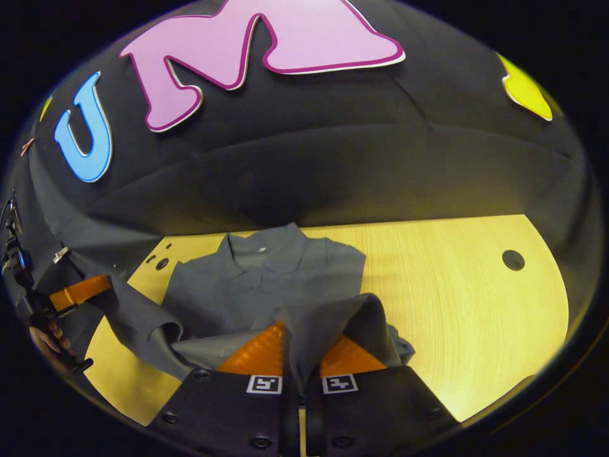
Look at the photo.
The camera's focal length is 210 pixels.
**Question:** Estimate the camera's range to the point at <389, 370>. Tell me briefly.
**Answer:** Around 0.06 m.

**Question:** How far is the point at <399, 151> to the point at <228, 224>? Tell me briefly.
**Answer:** I get 0.40 m.

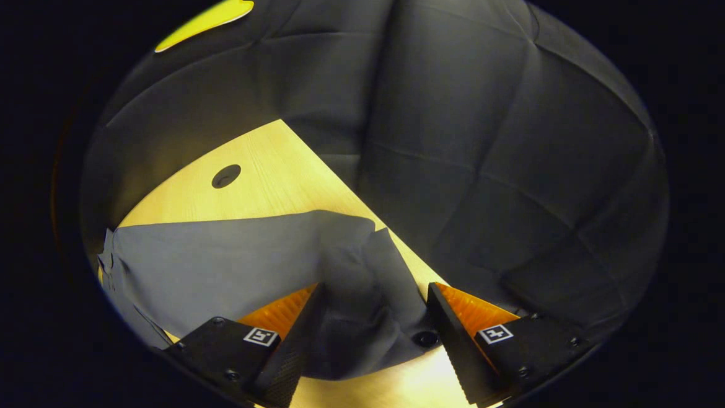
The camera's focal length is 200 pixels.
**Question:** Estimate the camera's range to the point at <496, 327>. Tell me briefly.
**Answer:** Around 0.06 m.

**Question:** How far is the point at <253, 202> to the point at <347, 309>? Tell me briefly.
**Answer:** I get 0.20 m.

